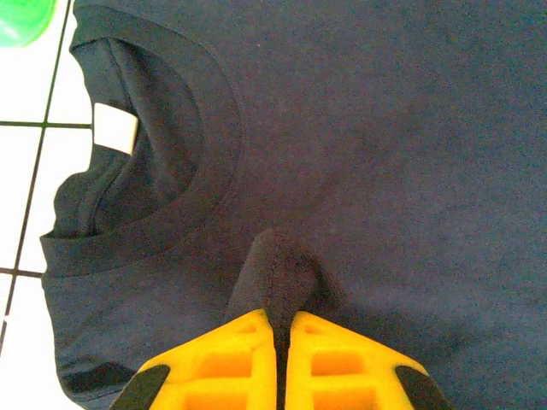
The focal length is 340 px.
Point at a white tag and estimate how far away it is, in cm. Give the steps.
Pixel: (114, 125)
Endpoints: (94, 122), (135, 135)
Size in the image = sqrt((135 - 94)^2 + (135 - 122)^2) = 43 px
Physical size ≈ 2.5 cm
Depth = focal length * physical size / size in the image = 340 * 2.5 / 43 = 19.8 cm
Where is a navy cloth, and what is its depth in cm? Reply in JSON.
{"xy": [374, 128], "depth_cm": 19.1}
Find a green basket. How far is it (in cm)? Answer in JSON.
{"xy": [26, 19], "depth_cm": 22.4}
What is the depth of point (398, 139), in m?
0.188
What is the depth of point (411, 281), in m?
0.175
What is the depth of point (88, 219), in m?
0.197
